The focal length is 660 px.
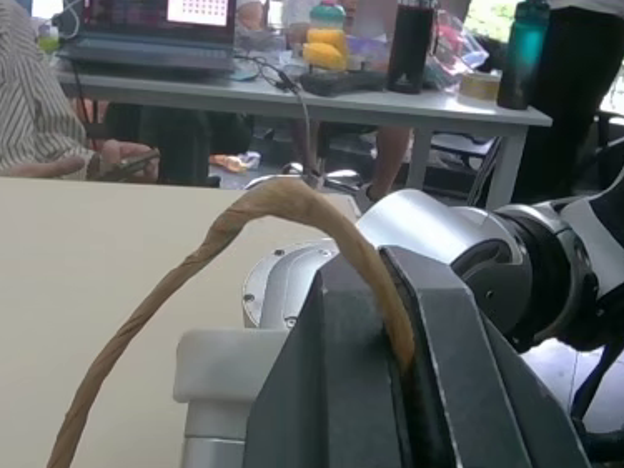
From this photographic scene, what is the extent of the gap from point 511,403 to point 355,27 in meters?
1.414

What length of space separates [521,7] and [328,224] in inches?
48.08

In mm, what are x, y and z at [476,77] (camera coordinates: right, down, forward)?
(311, -297, 1239)

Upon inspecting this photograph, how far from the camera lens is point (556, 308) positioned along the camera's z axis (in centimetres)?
32.0

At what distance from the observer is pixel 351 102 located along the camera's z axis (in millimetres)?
1110

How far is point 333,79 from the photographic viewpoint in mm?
1151

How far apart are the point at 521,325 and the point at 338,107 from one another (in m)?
0.837

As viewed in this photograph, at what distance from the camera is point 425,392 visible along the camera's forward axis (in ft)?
0.212

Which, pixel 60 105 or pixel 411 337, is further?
pixel 60 105

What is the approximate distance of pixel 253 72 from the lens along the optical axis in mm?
1206

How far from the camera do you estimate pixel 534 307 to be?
31.3 centimetres

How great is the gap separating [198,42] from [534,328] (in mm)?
1056

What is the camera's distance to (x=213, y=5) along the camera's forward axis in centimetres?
122.5

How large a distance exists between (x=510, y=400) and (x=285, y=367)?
0.024 meters

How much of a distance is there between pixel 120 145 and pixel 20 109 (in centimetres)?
16.0

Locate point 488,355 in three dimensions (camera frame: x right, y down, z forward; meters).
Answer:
(0.018, 0.013, 0.068)

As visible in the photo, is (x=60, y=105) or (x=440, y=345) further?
(x=60, y=105)

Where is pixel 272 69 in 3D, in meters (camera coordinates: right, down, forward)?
(-0.076, -0.310, 1.226)

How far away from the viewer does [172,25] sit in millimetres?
1231

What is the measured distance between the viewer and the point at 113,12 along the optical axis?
47.96 inches
